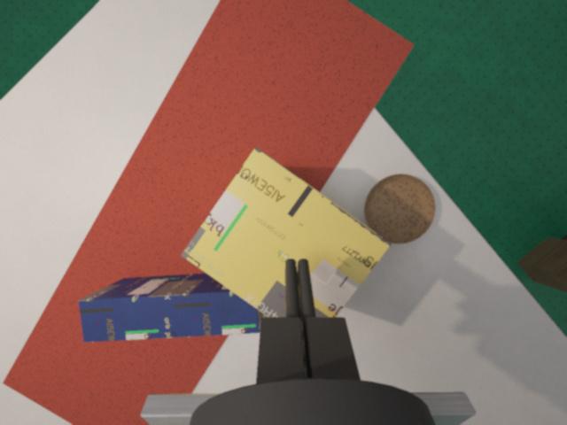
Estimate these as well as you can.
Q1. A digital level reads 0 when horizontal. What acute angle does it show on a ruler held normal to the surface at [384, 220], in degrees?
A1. 90

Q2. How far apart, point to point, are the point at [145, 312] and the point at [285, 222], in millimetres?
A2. 166

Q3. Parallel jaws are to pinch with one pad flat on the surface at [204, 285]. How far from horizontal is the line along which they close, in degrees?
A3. 0

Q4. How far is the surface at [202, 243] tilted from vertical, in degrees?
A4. 90

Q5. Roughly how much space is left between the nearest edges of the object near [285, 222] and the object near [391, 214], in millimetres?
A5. 14

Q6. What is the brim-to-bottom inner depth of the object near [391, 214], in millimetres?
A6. 10

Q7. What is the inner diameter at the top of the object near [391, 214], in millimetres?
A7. 77

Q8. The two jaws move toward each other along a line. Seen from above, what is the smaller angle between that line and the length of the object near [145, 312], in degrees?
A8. 4

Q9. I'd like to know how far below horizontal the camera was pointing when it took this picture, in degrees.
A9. 86

